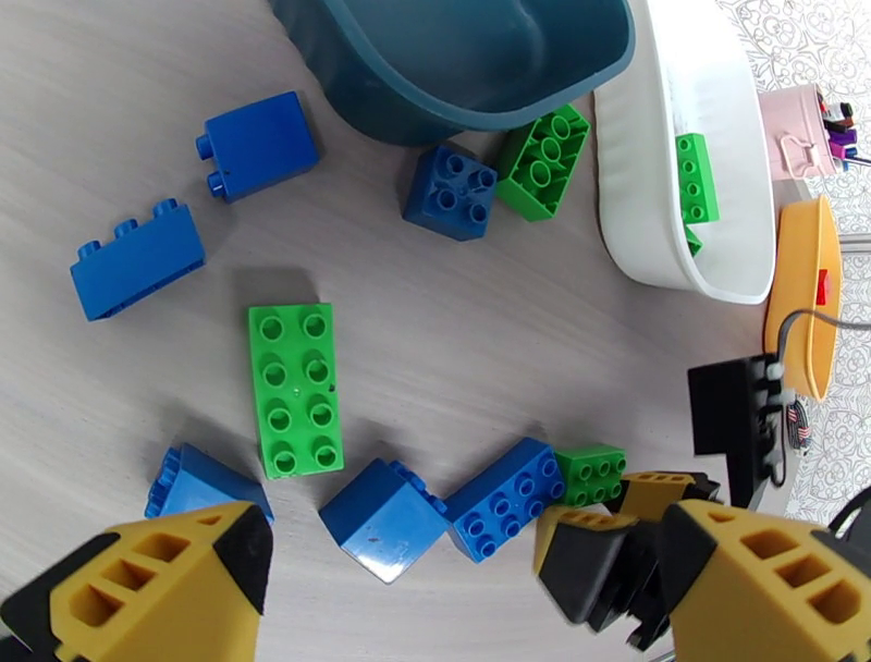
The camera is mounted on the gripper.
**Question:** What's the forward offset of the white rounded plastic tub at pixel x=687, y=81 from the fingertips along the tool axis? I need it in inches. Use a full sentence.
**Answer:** In the gripper's forward direction, the gap from the tips to the white rounded plastic tub at pixel x=687, y=81 measures 12.5 in.

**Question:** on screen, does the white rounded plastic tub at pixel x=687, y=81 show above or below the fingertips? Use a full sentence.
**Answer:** The white rounded plastic tub at pixel x=687, y=81 appears above the fingertips in the photo.

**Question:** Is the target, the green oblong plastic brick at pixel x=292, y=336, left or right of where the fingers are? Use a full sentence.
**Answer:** To grasp the green oblong plastic brick at pixel x=292, y=336, the jaws have to slide left.

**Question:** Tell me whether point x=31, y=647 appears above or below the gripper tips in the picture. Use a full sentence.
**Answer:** In the picture, point x=31, y=647 is below the gripper tips.

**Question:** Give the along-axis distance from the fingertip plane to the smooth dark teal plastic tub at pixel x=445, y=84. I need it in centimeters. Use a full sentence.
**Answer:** To be level with the smooth dark teal plastic tub at pixel x=445, y=84, the gripper must still advance 17.8 cm.

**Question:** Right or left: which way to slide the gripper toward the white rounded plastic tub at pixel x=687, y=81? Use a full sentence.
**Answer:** Relative to the end effector, the white rounded plastic tub at pixel x=687, y=81 falls on the right.

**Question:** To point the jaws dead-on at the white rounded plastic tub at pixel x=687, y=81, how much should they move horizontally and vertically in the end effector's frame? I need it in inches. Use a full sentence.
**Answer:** In the gripper frame, pointing the fingers straight at the white rounded plastic tub at pixel x=687, y=81 calls for a shift of 8.2 in to the right and 5.0 in up.

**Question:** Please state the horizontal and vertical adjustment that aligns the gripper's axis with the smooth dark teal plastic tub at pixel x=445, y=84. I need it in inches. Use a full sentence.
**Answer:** The in-plane displacement from the gripper axis to the smooth dark teal plastic tub at pixel x=445, y=84 amounts to 0.1 in to the left and 3.7 in up.

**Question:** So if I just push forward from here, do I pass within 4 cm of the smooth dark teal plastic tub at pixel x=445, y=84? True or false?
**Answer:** False.

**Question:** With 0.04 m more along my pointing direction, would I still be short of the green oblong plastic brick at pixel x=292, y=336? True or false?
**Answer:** True.

